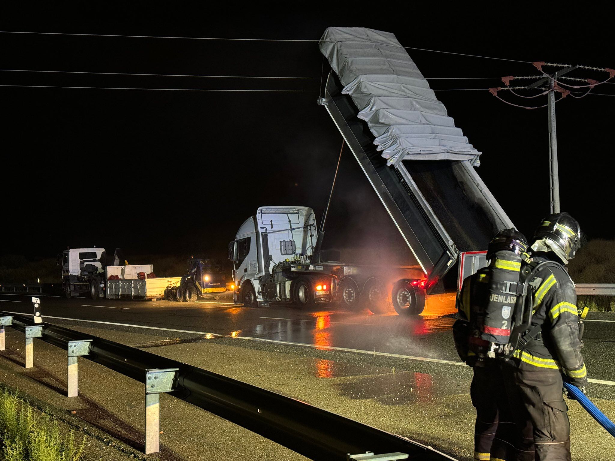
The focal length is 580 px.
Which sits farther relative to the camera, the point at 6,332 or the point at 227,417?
the point at 6,332

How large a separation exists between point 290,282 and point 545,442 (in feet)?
49.9

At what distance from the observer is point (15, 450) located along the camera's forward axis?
437 cm

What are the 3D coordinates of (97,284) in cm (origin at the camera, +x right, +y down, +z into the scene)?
(-1039, 265, 2866)

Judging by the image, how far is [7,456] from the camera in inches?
169

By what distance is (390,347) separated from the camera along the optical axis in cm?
978

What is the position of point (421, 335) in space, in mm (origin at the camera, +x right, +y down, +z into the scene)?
(2168, 2013, 11062)

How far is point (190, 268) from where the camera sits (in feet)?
78.4

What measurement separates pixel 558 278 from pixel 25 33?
730 inches

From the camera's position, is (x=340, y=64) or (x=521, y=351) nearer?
(x=521, y=351)

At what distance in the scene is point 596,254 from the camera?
26.4 metres

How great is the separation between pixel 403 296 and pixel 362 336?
3.40 m

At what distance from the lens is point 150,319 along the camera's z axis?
52.4 feet

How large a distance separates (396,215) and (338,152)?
10.8 feet

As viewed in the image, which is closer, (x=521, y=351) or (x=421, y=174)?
(x=521, y=351)

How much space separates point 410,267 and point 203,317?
6020 millimetres

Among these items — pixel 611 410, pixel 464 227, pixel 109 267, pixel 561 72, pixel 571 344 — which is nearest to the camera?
pixel 571 344

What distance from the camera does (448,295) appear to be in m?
13.9

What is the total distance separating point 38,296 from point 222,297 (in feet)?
47.6

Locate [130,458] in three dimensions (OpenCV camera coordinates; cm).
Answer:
(-138, 177, 450)

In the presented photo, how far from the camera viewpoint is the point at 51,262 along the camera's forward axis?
6500 cm

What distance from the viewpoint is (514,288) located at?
3285mm

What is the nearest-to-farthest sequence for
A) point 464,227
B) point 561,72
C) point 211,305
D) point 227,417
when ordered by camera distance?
point 227,417 < point 464,227 < point 561,72 < point 211,305
